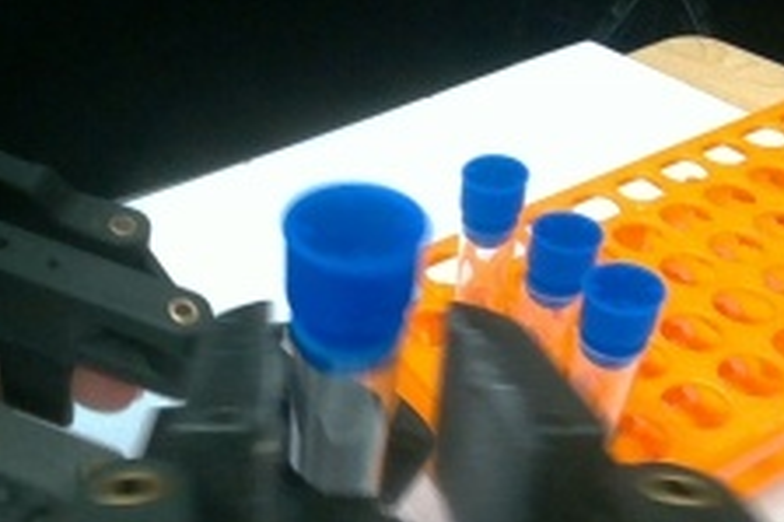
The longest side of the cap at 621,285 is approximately 0.021 m.
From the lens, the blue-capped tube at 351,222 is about 0.068 m away.
